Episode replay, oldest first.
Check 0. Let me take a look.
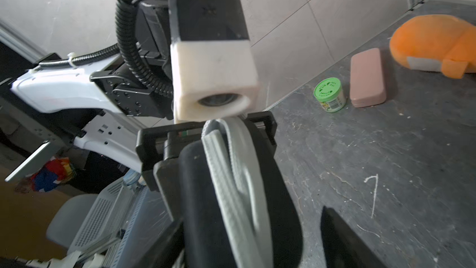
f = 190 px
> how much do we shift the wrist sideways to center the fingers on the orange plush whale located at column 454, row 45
12.7 inches to the right
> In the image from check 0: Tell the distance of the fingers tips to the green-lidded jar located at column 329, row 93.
Around 15.7 inches
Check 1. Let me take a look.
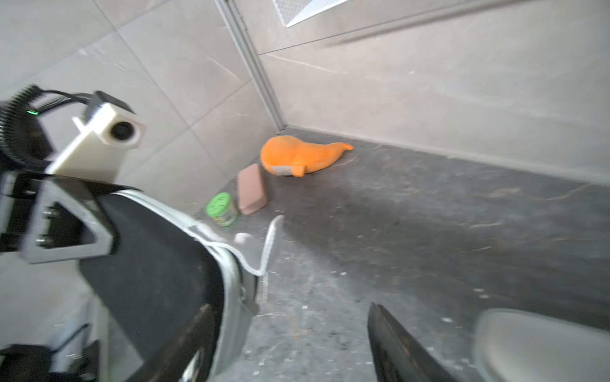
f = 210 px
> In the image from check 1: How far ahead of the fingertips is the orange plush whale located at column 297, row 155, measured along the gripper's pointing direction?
Around 16.8 inches
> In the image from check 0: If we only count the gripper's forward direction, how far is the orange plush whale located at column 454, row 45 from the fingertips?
Around 10.5 inches
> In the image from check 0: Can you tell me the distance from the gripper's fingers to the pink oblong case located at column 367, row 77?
Around 17.2 inches
